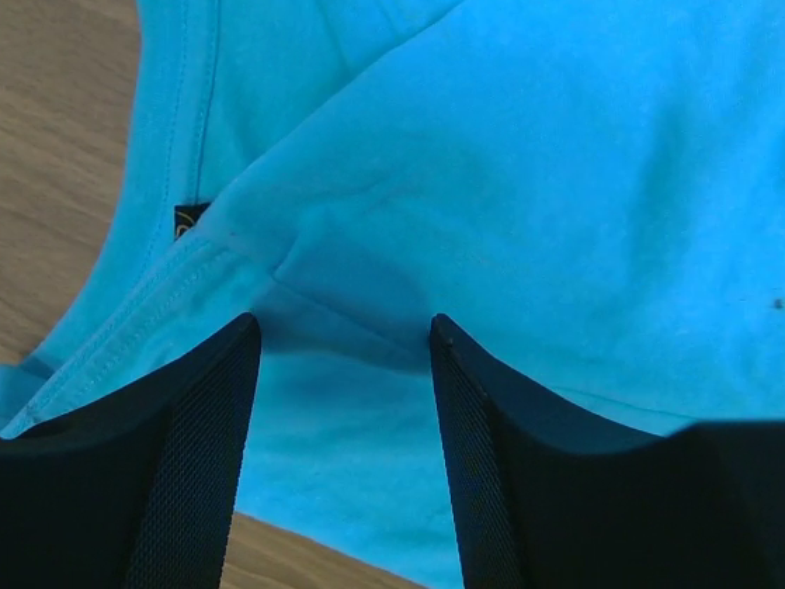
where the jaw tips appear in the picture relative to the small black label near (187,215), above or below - Below.
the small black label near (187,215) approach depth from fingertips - 0.03 meters.
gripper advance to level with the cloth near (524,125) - 0.04 meters.
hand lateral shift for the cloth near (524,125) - 0.05 meters right.
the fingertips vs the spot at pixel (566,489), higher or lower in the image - Higher.
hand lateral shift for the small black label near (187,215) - 0.05 meters left.
